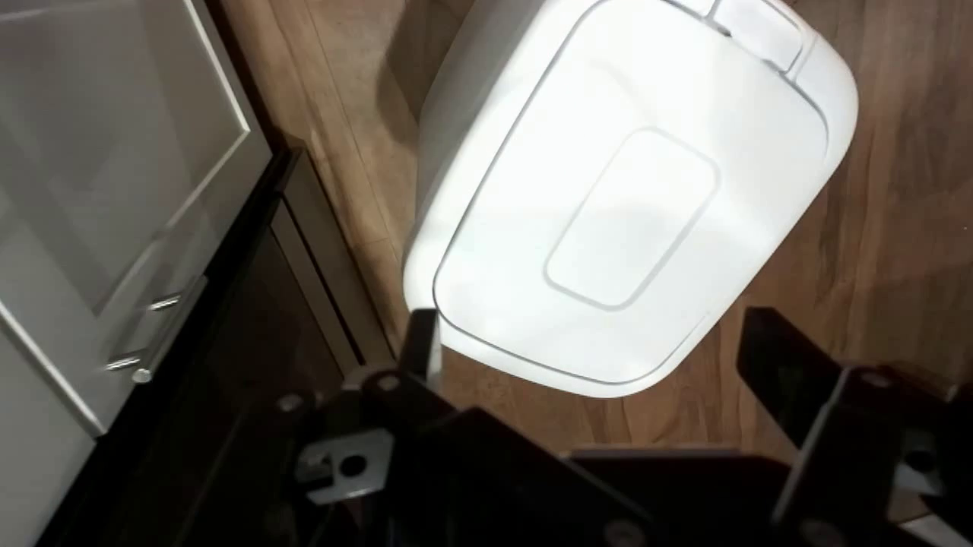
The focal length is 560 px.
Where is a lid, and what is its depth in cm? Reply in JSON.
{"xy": [650, 184], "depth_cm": 46.6}
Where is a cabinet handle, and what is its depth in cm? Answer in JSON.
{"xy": [147, 358], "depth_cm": 38.4}
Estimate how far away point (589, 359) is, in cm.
55.4
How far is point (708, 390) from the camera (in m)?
1.452
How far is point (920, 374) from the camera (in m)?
1.554
